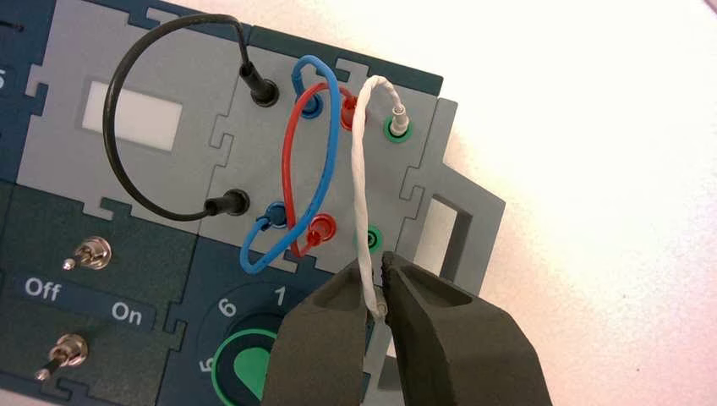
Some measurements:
Looking at pixel x=544, y=194 and pixel x=130, y=366, the camera sits closer to pixel x=130, y=366.
From the camera's viewpoint, the closer of pixel x=631, y=128 and pixel x=142, y=215 is pixel x=142, y=215.
Measured from the camera, pixel x=685, y=278 sits behind pixel x=269, y=128 by 8 cm.
The straight-line distance between the green knob located at x=245, y=368 and pixel x=130, y=366 is 7 cm.
The distance between the lens and the green knob located at x=245, y=368 is 16 cm.
